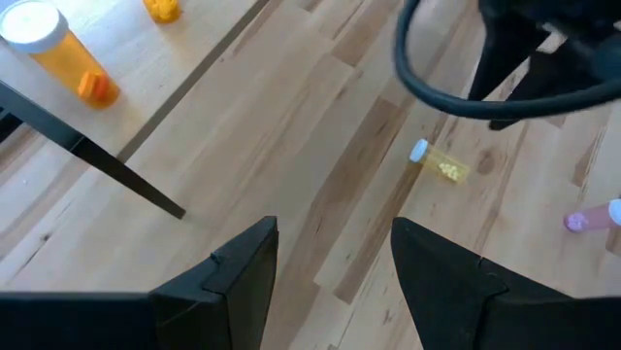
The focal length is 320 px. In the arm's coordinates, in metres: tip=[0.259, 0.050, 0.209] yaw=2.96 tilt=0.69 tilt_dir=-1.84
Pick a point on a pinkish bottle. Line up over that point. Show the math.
Pinkish bottle: at (600, 218)
Spot straight below the gripper: (306, 270)
Gap right in the picture: about 0.299 m
Gap up in the picture: about 0.049 m
Picture right, in the arm's axes = (cos(yaw), sin(yaw)) = (cos(2.96), sin(2.96)) = (-0.984, 0.181)
Picture up, in the arm's axes = (-sin(yaw), cos(yaw)) = (-0.181, -0.984)
Move = gap right * picture right + gap up * picture up = 0.299 * (-0.984, 0.181) + 0.049 * (-0.181, -0.984) = (-0.303, 0.006) m
Target = tip + move = (0.259, 0.050) + (-0.303, 0.006) = (-0.044, 0.056) m
Length of the move = sqrt((-0.303)^2 + 0.006^2) = 0.303 m
Lined up already (within 0.02 m)? 0.303 >= 0.02, so no
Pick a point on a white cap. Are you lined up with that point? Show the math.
White cap: at (33, 22)
Spot straight below the gripper: (306, 270)
Gap right in the picture: about -0.141 m
Gap up in the picture: about 0.099 m
Picture right, in the arm's axes = (cos(yaw), sin(yaw)) = (cos(2.96), sin(2.96)) = (-0.984, 0.181)
Picture up, in the arm's axes = (-sin(yaw), cos(yaw)) = (-0.181, -0.984)
Move = gap right * picture right + gap up * picture up = -0.141 * (-0.984, 0.181) + 0.099 * (-0.181, -0.984) = (0.121, -0.123) m
Target = tip + move = (0.259, 0.050) + (0.121, -0.123) = (0.380, -0.073) m
Length of the move = sqrt(0.121^2 + (-0.123)^2) = 0.173 m
Lined up (within 0.02 m)? 0.173 >= 0.02, so no
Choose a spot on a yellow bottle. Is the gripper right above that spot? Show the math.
Yellow bottle: at (425, 155)
Spot straight below the gripper: (306, 270)
Gap right in the picture: about 0.140 m
Gap up in the picture: about 0.131 m
Picture right, in the arm's axes = (cos(yaw), sin(yaw)) = (cos(2.96), sin(2.96)) = (-0.984, 0.181)
Picture up, in the arm's axes = (-sin(yaw), cos(yaw)) = (-0.181, -0.984)
Move = gap right * picture right + gap up * picture up = 0.140 * (-0.984, 0.181) + 0.131 * (-0.181, -0.984) = (-0.161, -0.104) m
Target = tip + move = (0.259, 0.050) + (-0.161, -0.104) = (0.098, -0.054) m
Length of the move = sqrt((-0.161)^2 + (-0.104)^2) = 0.192 m
Lined up (within 0.02 m)? 0.192 >= 0.02, so no
